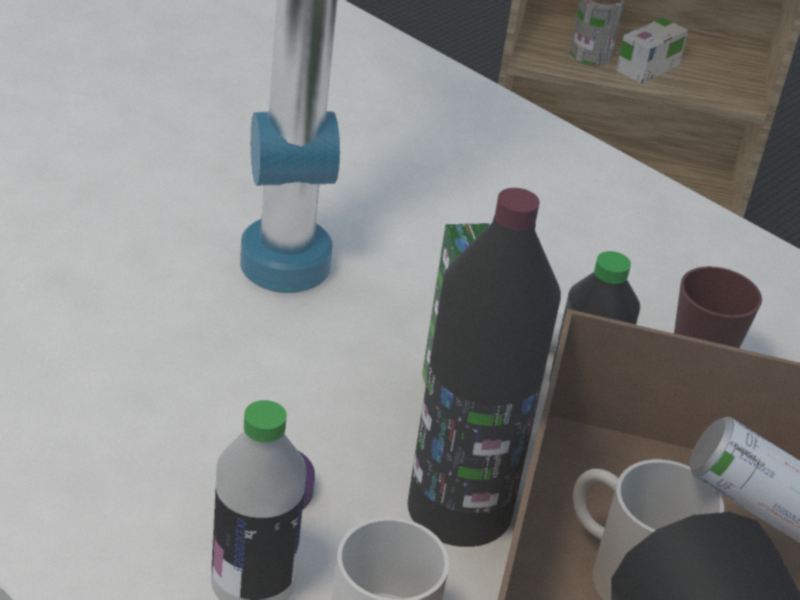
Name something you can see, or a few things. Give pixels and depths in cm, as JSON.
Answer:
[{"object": "cup", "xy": [720, 299], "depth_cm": 142.2}]

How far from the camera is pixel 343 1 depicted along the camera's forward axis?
1944 mm

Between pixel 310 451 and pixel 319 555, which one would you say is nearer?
pixel 319 555

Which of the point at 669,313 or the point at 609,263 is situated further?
the point at 669,313

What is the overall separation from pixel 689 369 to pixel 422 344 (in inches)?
10.21

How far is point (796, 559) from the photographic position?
1.261 m

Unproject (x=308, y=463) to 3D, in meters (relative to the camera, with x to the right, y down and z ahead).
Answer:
(-0.075, 0.135, 1.263)

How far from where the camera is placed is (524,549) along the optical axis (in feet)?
4.056

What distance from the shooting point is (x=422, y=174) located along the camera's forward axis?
5.424ft

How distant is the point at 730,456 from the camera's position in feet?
3.736

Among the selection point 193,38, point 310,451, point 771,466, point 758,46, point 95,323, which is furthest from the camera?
point 758,46

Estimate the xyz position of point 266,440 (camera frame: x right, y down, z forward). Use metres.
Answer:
(-0.093, 0.098, 1.072)

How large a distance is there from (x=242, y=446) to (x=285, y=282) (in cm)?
38.9

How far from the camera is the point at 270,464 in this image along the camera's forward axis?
108.1cm

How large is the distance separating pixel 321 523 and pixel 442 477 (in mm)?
113

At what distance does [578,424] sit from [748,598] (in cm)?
61.9

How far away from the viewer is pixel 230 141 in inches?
65.46

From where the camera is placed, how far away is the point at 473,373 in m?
1.124
